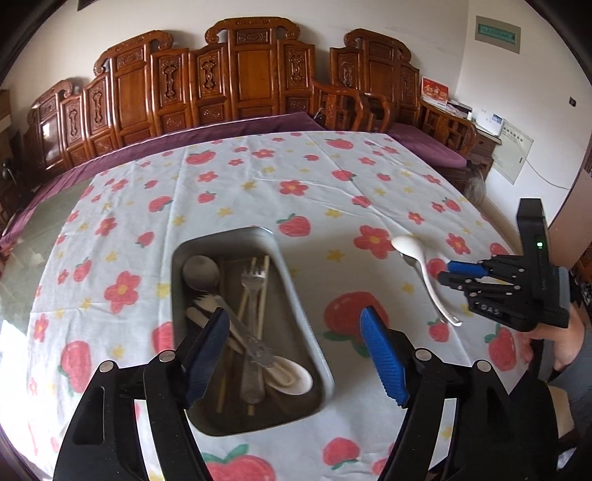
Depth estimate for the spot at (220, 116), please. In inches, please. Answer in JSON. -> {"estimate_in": 41.0}
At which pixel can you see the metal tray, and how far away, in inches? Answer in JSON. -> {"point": [293, 297], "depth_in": 8.9}
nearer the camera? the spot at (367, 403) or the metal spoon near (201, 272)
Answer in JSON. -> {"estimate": "spot at (367, 403)"}
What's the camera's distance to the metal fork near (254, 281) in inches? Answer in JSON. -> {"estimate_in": 10.6}
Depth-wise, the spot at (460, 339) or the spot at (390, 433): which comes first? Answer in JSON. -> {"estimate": "spot at (390, 433)"}
